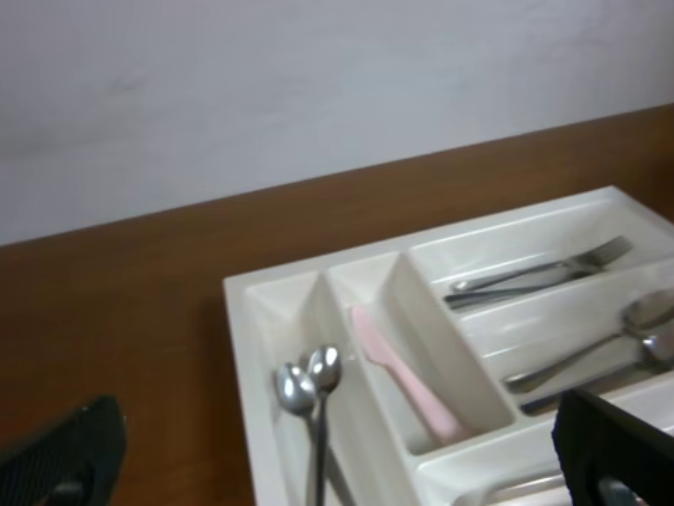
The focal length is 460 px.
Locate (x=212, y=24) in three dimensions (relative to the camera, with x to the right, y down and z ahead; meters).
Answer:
(-0.144, -0.265, 0.529)

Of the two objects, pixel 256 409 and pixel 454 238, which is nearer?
pixel 256 409

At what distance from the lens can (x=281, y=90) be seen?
0.591m

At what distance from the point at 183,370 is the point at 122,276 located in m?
0.175

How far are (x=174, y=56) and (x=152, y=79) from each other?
3.8 centimetres

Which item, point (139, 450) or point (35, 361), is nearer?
point (139, 450)

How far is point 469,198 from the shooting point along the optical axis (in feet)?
1.950

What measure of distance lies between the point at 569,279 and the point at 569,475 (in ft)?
1.358

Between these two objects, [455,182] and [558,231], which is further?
[455,182]

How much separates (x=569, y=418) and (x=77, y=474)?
0.093 meters

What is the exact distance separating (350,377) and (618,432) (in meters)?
0.301

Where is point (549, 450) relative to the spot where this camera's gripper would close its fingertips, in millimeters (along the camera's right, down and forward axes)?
(141, 97, 203)

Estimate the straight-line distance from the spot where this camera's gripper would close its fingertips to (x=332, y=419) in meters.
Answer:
0.279

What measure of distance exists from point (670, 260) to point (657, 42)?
50.0cm

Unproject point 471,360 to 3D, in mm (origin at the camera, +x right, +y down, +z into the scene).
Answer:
(101, 81, 343)

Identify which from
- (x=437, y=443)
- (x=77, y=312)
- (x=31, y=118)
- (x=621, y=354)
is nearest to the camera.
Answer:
(x=437, y=443)

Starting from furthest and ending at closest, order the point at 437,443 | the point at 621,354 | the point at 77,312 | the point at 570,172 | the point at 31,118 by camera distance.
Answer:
the point at 570,172 > the point at 31,118 > the point at 77,312 > the point at 621,354 > the point at 437,443

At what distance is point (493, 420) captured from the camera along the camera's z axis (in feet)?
1.044

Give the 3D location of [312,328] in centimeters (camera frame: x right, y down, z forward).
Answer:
(-2.3, 7.1, 43.4)

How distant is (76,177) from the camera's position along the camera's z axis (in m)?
0.573

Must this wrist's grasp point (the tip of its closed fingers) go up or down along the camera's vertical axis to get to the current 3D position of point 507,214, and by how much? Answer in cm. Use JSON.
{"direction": "up", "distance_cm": 7.5}

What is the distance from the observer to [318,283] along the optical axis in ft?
1.416

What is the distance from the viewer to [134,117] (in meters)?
0.556

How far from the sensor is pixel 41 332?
0.460 m

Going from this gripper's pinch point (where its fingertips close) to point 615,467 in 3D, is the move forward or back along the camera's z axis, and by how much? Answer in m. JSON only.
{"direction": "back", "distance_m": 0.020}

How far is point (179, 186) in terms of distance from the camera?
0.620m

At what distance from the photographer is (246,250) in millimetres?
545
